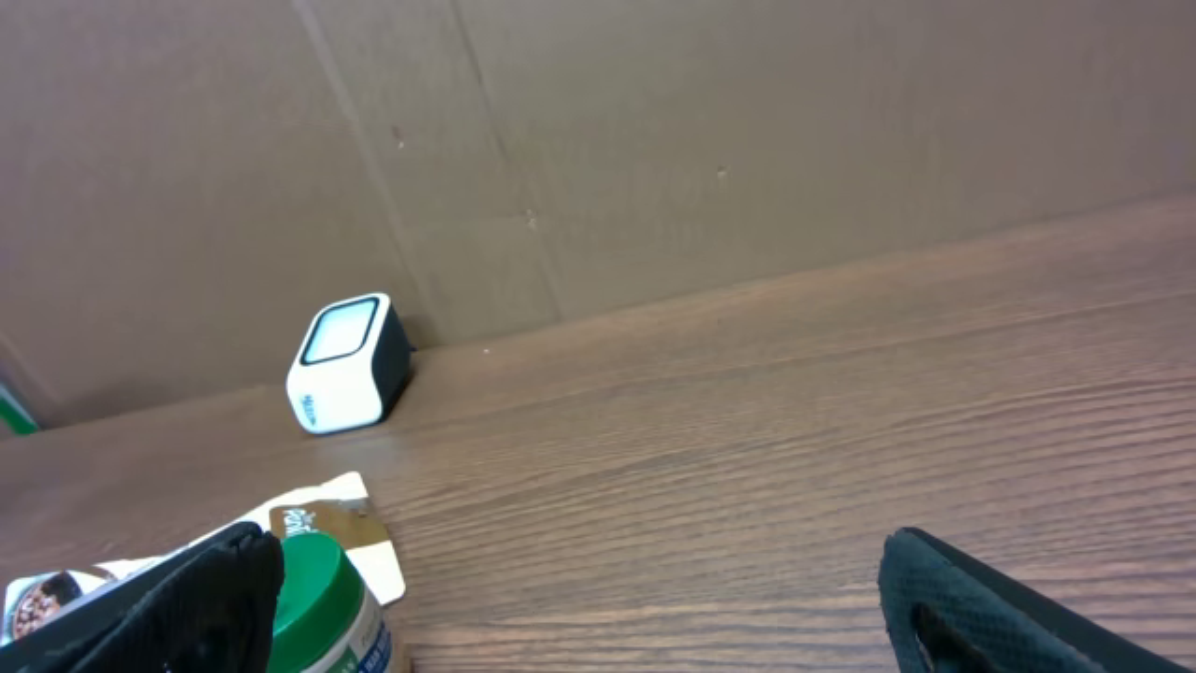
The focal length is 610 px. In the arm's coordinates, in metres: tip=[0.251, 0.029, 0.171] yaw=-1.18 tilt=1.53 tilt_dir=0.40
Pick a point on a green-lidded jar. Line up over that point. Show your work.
Green-lidded jar: pixel (329, 627)
Spot straight below the gripper: below the image
Error right in the image ≈ -0.149 m
Error up in the image ≈ 0.100 m
Image right, in the arm's axes = (cos(yaw), sin(yaw)) = (cos(-1.18), sin(-1.18)) = (0.381, -0.925)
Image up, in the arm's axes = (-sin(yaw), cos(yaw)) = (0.925, 0.381)
Move = error right × image right + error up × image up = -0.149 × (0.381, -0.925) + 0.100 × (0.925, 0.381) = (0.036, 0.176) m
New position = tip + move = (0.251, 0.029) + (0.036, 0.176) = (0.287, 0.205) m
Distance to move = √(0.036² + 0.176²) = 0.180 m
Already lined up (within 0.02 m)? 0.180 ≥ 0.02, so no
